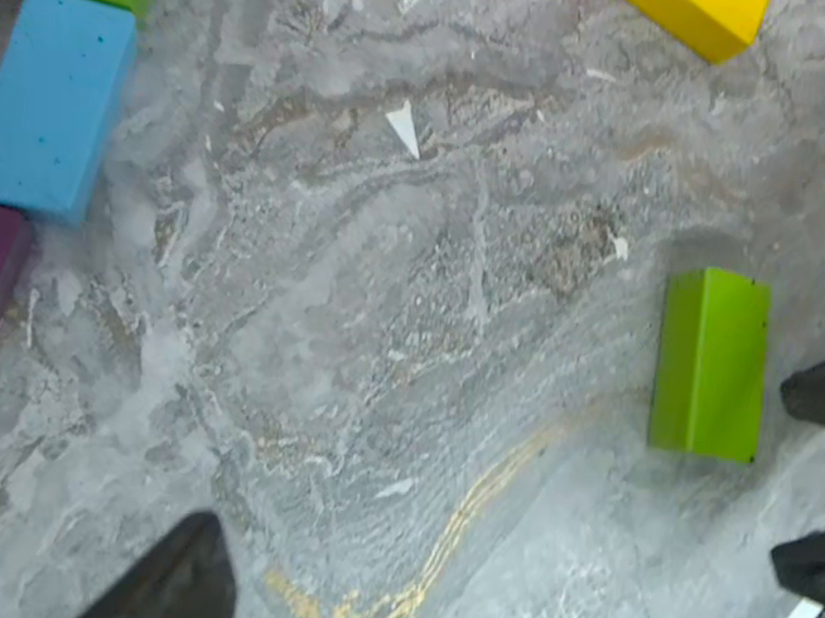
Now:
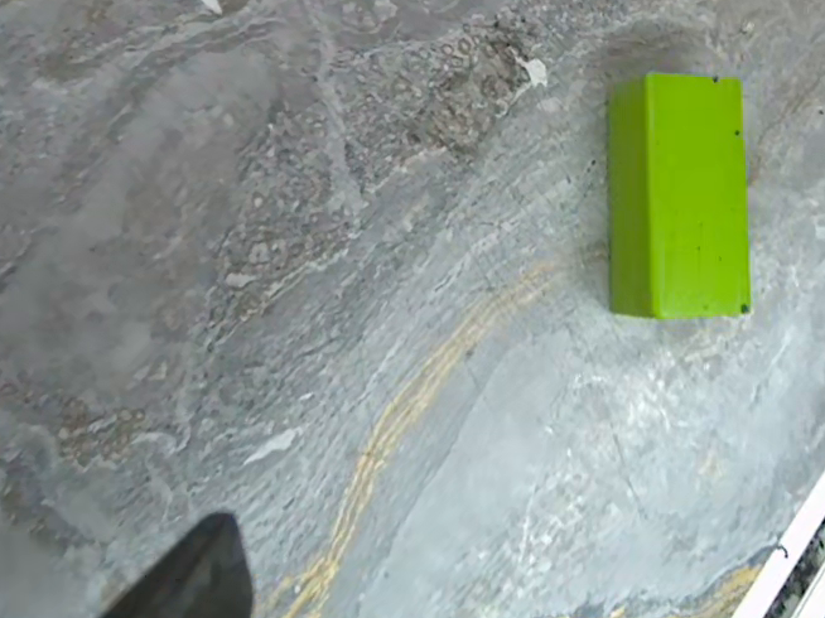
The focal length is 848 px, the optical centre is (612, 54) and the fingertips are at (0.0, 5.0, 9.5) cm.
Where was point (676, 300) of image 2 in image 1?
[699, 443]
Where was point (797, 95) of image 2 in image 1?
[804, 306]
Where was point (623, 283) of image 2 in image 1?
[663, 422]
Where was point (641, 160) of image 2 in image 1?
[693, 330]
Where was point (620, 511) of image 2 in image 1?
[630, 607]
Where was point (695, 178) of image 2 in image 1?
[727, 353]
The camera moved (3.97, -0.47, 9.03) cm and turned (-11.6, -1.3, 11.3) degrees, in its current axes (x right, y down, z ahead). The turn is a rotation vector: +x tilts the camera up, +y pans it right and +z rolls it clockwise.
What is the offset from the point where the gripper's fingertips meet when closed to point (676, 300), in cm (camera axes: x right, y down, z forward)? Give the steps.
In image 1: (699, 443)
Lens distortion: small
With the camera's turn undone = (699, 443) rotated by (11.6, 1.3, -11.3) degrees = (766, 228)
Shift in x = 766 − 676 = 90 px
Pixels from centre = 766 − 612 = 154 px
Depth = (focal length × move right − pixels from centre × move ahead) / shift = (848 × 3.97 − 154 × 9.03) / 90 = (3366.56 − 1390.62) / 90 = 1975.94 / 90 = 22.0 cm
Right of the camera ≈ 1.7 cm
Down from the camera ≈ 6.0 cm
Offset = (right, down, depth) − fingertips = (1.7, 6.0, 22.0) − (0.0, 5.0, 9.5) = (1.7, 1.0, 12.5) cm
If I closed now, would that point be between the fingertips? no
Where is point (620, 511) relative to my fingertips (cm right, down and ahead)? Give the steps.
In image 1: (630, 607)
Lens distortion: small, but non-square pixels can throw off triangulation
Depth by eye ≈ 23.0 cm
Right of the camera ≈ 0.2 cm
Down from the camera ≈ 11.6 cm
Offset = (right, down, depth) − fingertips = (0.2, 11.6, 23.0) − (0.0, 5.0, 9.5) = (0.2, 6.6, 13.5) cm
If I closed now, would that point be between the fingertips? no
